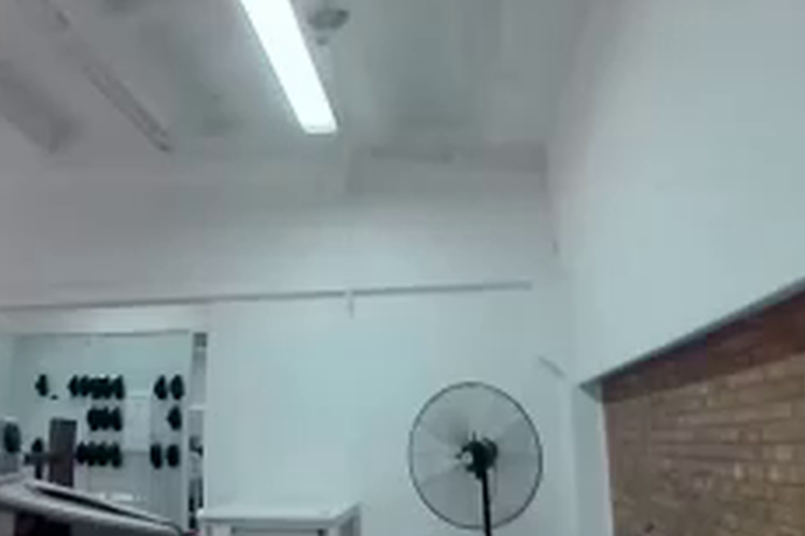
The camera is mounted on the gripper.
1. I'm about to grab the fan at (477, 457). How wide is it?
73 cm
